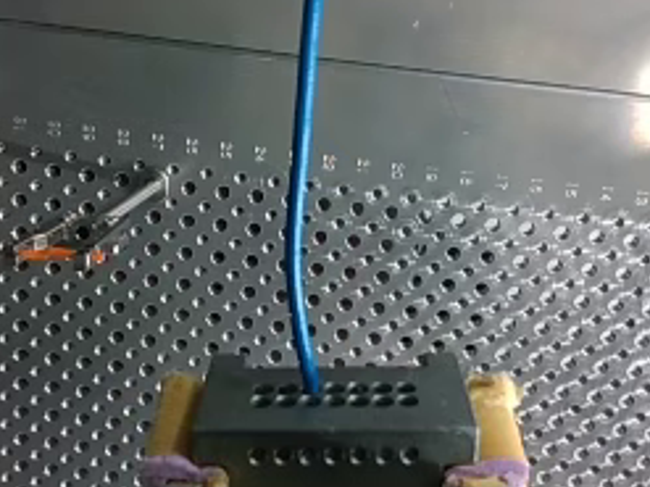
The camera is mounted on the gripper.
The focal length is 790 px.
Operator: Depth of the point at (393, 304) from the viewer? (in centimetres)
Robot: 48.5 centimetres
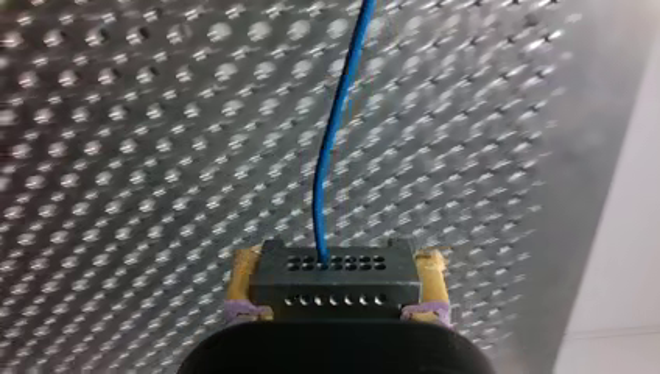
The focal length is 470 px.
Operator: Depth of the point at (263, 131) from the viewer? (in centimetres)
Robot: 26.3 centimetres
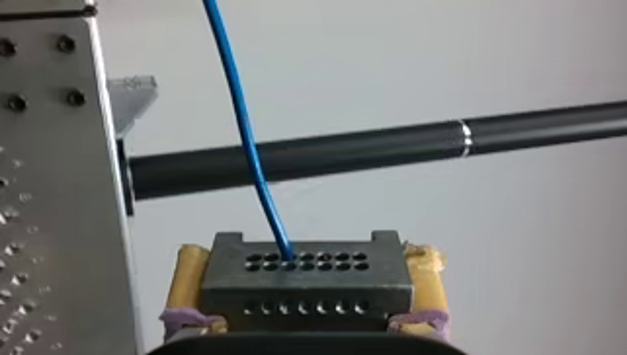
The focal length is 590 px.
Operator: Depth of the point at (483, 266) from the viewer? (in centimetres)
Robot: 129.9 centimetres
